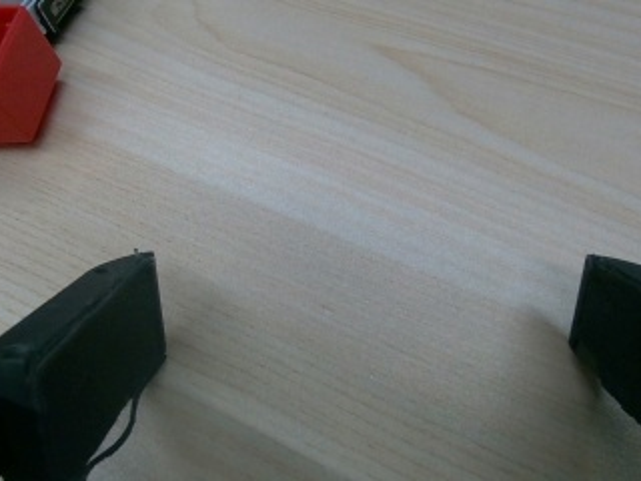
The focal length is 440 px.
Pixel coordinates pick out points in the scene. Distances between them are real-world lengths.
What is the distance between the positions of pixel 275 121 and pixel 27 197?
7.0 cm

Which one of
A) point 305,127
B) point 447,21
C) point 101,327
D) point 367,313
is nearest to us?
point 101,327

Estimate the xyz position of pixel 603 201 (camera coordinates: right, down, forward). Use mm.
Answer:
(75, -10, 113)

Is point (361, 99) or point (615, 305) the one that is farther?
point (361, 99)

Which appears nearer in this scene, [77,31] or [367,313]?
[367,313]

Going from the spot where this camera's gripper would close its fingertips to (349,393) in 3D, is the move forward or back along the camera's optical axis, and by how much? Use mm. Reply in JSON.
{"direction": "back", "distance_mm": 20}

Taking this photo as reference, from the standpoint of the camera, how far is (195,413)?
91 mm

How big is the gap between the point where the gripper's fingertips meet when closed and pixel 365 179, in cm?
2.4

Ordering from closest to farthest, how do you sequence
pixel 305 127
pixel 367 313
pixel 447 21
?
pixel 367 313 → pixel 305 127 → pixel 447 21

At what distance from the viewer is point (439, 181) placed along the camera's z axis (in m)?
0.12

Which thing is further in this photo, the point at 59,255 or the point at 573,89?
the point at 573,89

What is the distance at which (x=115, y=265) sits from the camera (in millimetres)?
76

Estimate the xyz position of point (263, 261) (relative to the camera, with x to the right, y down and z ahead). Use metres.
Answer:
(-0.014, 0.005, 0.107)

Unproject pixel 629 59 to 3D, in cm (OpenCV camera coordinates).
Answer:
(10.0, -5.9, 13.8)

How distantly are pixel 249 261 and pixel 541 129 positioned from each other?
0.09 m

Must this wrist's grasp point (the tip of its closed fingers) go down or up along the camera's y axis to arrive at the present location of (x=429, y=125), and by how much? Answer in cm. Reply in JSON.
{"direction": "up", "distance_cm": 4.0}

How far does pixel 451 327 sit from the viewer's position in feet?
0.32

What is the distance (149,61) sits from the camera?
0.463 feet

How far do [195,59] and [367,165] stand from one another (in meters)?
0.07

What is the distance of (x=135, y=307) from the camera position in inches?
2.89

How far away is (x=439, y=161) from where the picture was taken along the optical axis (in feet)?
0.40

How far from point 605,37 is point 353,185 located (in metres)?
0.10

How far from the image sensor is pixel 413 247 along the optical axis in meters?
0.11

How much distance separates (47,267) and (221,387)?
0.05 metres

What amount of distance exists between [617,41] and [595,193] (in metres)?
0.07

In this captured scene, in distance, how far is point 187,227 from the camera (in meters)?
0.11

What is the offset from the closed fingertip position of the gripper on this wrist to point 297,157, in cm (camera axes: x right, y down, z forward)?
(-1.7, -3.0, 1.0)
